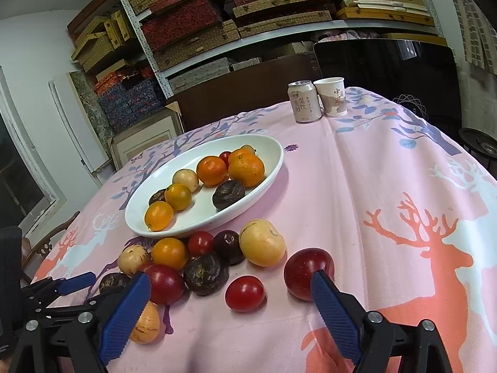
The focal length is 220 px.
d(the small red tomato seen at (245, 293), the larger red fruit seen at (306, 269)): 4.8 cm
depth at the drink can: 39.4 cm
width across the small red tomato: 3.2 cm
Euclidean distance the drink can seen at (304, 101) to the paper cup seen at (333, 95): 6.9 cm
